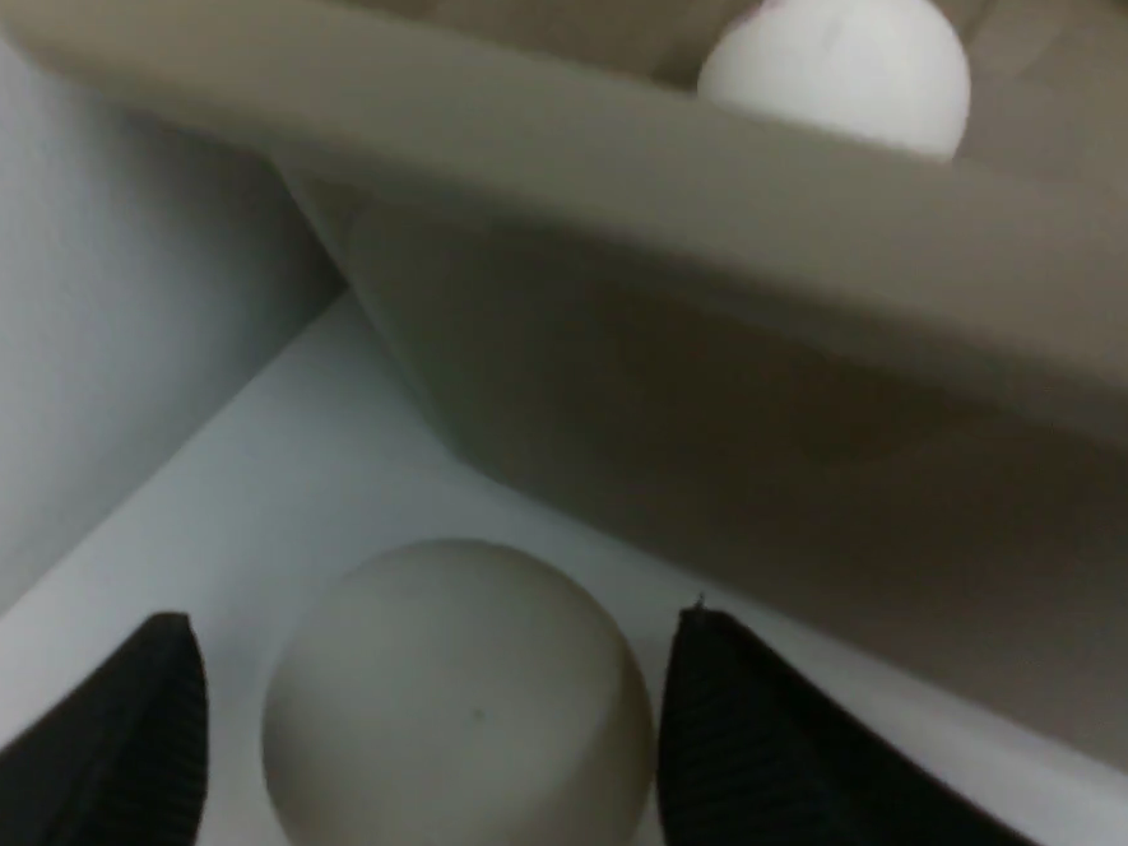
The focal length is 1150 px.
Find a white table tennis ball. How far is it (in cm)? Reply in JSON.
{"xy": [460, 731], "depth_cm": 11.1}
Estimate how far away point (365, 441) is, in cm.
18.2
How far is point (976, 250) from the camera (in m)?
0.06
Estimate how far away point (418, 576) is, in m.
0.12
